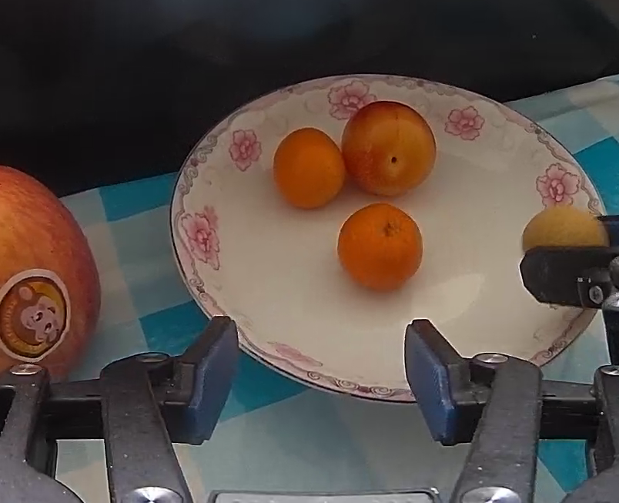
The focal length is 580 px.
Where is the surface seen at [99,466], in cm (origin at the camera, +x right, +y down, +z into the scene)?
(-7.3, 7.6, 18.3)

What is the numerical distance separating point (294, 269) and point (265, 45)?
0.105m

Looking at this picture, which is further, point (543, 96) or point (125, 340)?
point (543, 96)

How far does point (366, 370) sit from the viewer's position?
200 millimetres

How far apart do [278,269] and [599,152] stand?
201mm

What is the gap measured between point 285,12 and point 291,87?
1.62 inches

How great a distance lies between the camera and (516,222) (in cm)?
25.4

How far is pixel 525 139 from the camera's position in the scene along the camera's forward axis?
26.3 centimetres

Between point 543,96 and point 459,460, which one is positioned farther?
point 543,96

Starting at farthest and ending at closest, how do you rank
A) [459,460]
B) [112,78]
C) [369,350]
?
1. [112,78]
2. [369,350]
3. [459,460]

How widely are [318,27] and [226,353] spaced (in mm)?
181

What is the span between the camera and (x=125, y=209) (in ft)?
0.866

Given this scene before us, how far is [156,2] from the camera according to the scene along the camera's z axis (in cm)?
22.2

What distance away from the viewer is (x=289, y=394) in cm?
20.9

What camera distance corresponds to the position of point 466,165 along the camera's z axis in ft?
0.905

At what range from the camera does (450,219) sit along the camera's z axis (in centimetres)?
25.7

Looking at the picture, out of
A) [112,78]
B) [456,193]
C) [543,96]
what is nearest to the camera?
[112,78]

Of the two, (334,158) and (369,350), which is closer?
(369,350)

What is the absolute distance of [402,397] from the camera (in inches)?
6.76

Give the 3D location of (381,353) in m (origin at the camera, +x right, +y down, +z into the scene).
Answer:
(0.027, 0.038, 0.212)

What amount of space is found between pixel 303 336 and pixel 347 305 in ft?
0.083

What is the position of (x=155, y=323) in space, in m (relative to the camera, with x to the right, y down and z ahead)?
(-0.062, 0.029, 0.226)

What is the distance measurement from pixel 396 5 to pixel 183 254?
0.158 m
